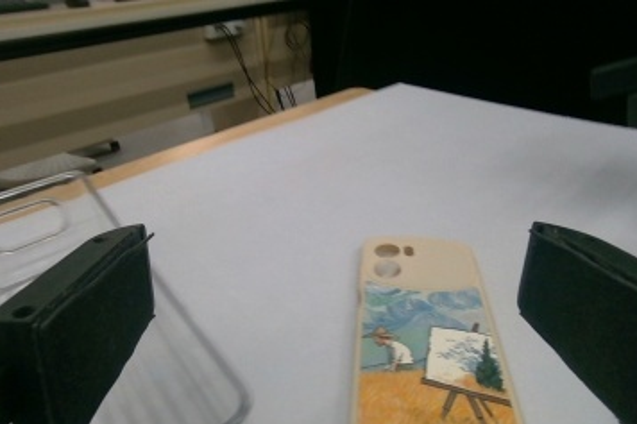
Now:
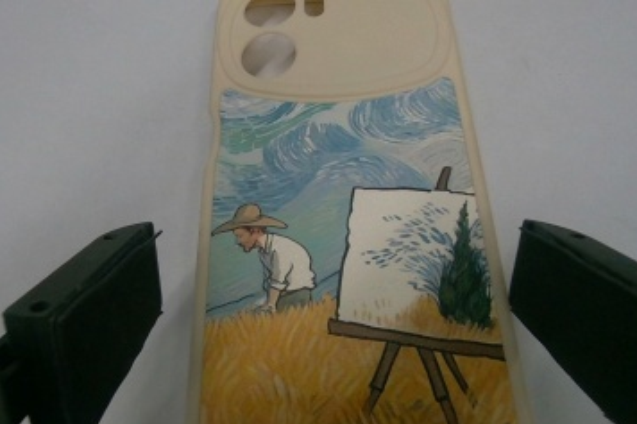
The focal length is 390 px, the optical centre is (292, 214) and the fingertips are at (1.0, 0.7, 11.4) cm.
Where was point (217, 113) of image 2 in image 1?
[363, 290]
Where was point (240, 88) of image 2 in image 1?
[374, 281]
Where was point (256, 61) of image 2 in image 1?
[381, 271]
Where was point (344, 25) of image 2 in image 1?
[424, 261]
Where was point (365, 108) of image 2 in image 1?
[435, 295]
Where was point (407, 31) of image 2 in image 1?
[454, 266]
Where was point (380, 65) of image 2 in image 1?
[442, 278]
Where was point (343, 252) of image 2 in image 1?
[426, 351]
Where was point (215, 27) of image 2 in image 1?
[359, 256]
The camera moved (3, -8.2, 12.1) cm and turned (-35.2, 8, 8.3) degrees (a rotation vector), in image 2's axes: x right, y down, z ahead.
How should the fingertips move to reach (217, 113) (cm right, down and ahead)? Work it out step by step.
Same point in image 1: (363, 290)
Lens distortion: small
Without the rotation = (363, 290) rotated by (35.2, -8, -8.3) degrees = (302, 32)
Disparity in x = 302 - 217 = 85 px
Pixels from centre = 302 - 292 = 10 px
Depth = (focal length × move right - pixels from centre × move ahead) / disparity = (390 × 3 - 10 × 12.1) / 85 = (1170 - 121) / 85 = 1049 / 85 = 12.3 cm
Right of the camera = (x - centre x) × depth / focal length = (217 - 292) × 12.3 / 390 = -2.4 cm
Down from the camera = (y - centre y) × depth / focal length = (113 - 214) × 12.3 / 390 = -3.2 cm
Offset = (right, down, depth) - fingertips = (-2.4, -3.2, 12.3) - (1.0, 0.7, 11.4) = (-3.4, -3.9, 0.9) cm
Between the fingers? no
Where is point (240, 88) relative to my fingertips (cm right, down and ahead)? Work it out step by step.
Same point in image 1: (374, 281)
Lens distortion: small
Without the rotation = (374, 281) rotated by (35.2, -8, -8.3) degrees = (313, 20)
Disparity in x = 313 - 240 = 73 px
Pixels from centre = 313 - 292 = 21 px
Depth = (focal length × move right - pixels from centre × move ahead) / disparity = (390 × 3 - 21 × 12.1) / 73 = (1170 - 254.1) / 73 = 915.9 / 73 = 12.5 cm
Right of the camera = (x - centre x) × depth / focal length = (240 - 292) × 12.5 / 390 = -1.7 cm
Down from the camera = (y - centre y) × depth / focal length = (88 - 214) × 12.5 / 390 = -4.0 cm
Offset = (right, down, depth) - fingertips = (-1.7, -4.0, 12.5) - (1.0, 0.7, 11.4) = (-2.7, -4.7, 1.1) cm
Between the fingers? no
